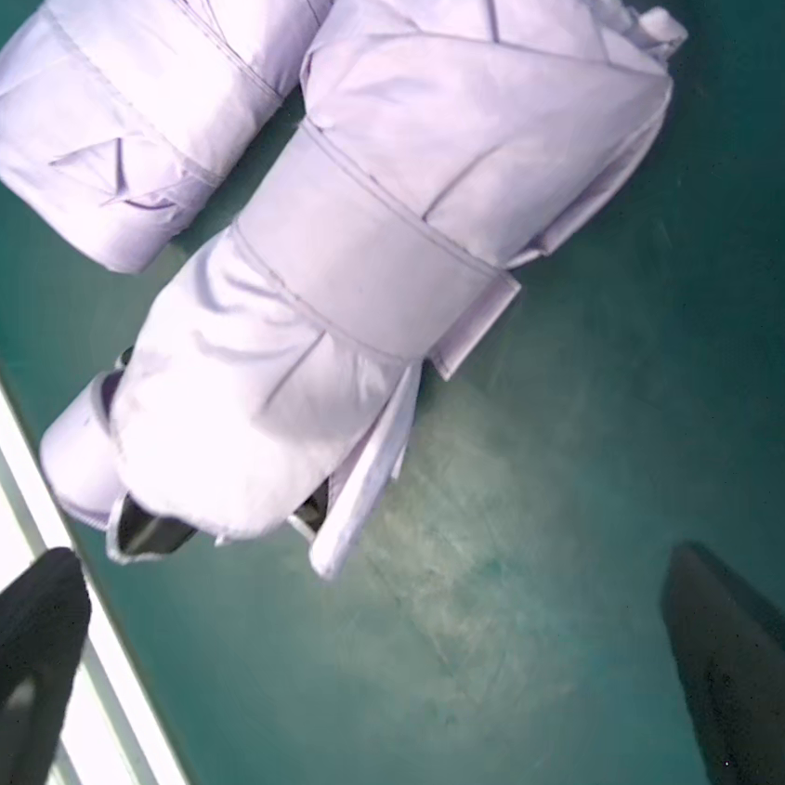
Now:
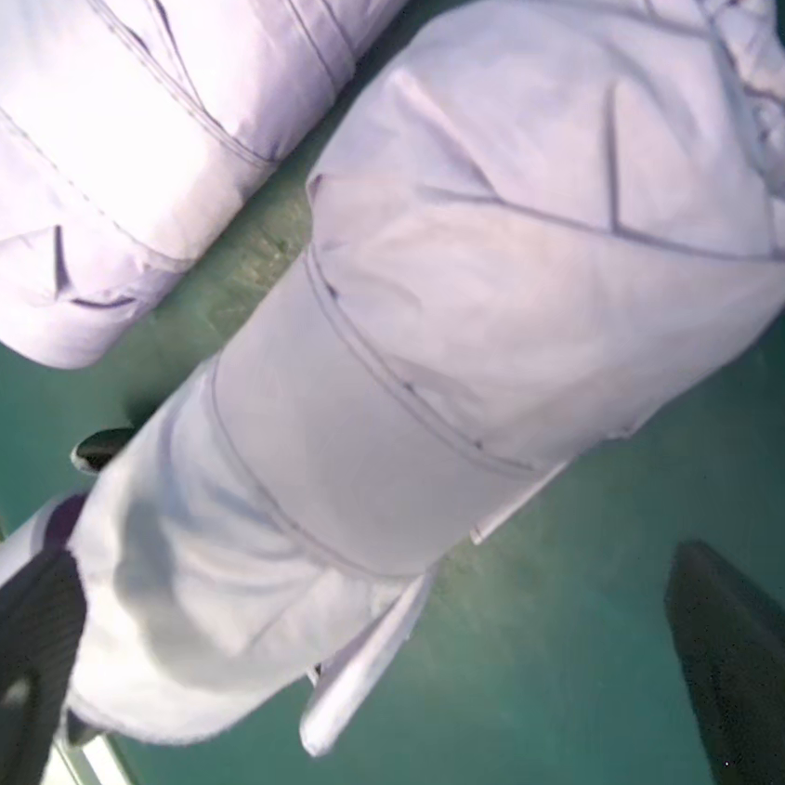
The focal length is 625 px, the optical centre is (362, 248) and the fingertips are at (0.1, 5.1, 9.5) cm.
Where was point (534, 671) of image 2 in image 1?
[517, 532]
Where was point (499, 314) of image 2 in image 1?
[428, 108]
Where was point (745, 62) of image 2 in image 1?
out of view
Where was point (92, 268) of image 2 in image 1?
[143, 172]
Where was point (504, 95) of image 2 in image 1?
out of view
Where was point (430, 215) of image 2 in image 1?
[379, 51]
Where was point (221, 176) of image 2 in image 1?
[240, 98]
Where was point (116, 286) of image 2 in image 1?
[160, 189]
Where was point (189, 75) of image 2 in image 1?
[216, 19]
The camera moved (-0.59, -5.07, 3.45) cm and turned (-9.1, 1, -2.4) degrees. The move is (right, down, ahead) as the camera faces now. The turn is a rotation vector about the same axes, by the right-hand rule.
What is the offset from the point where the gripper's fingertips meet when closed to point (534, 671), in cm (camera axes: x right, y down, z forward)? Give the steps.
In image 1: (517, 532)
Lens distortion: small
Without the rotation = (517, 532) rotated by (9.1, -1, 2.4) degrees = (488, 424)
Parallax in y = 424 - 671 = -247 px
Pixels from centre = 424 - 248 = 176 px
Depth = (focal length · move down - pixels from centre · move ahead) / parallax = (625 · (-5.07) - 176 · 3.45) / (-247) = (-3168.75 - 607.2) / (-247) = -3775.95 / (-247) = 15.3 cm
Right of the camera ≈ 4.2 cm
Down from the camera ≈ 9.7 cm
From the fingertips = (right, down, depth) - fingertips = (4.2, 9.7, 15.3) - (0.1, 5.1, 9.5) = (4.1, 4.6, 5.8) cm
Between the fingers? no
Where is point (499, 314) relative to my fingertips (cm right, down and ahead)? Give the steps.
In image 1: (428, 108)
Lens distortion: small
Without the rotation = (428, 108) rotated by (9.1, -1, 2.4) degrees = (428, 2)
Parallax in y = 2 - 314 = -312 px
Pixels from centre = 2 - 248 = -246 px
Depth = (focal length · move down - pixels from centre · move ahead) / parallax = (625 · (-5.07) - (-246) · 3.45) / (-312) = (-3168.75 - (-848.7)) / (-312) = -2320.05 / (-312) = 7.4 cm
Right of the camera = (x - centre x) · depth / focal length = (499 - 362) · 7.4 / 625 = 1.6 cm
Down from the camera = (y - centre y) · depth / focal length = (314 - 248) · 7.4 / 625 = 0.8 cm
From the fingertips = (right, down, depth) - fingertips = (1.6, 0.8, 7.4) - (0.1, 5.1, 9.5) = (1.5, -4.3, -2.1) cm
Between the fingers? no
